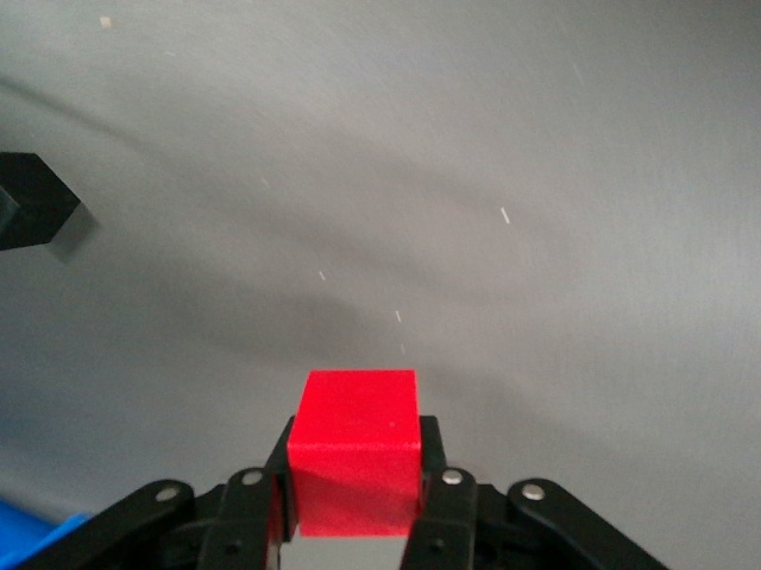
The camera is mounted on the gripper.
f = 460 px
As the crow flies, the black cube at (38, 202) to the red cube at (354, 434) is 21.8 centimetres.
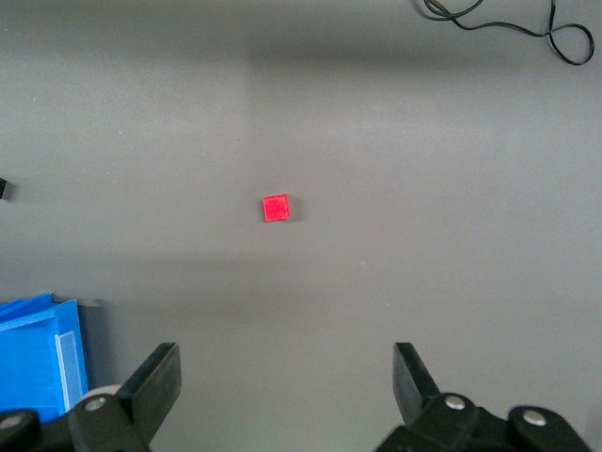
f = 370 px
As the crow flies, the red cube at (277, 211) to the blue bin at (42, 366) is 53.7 centimetres.
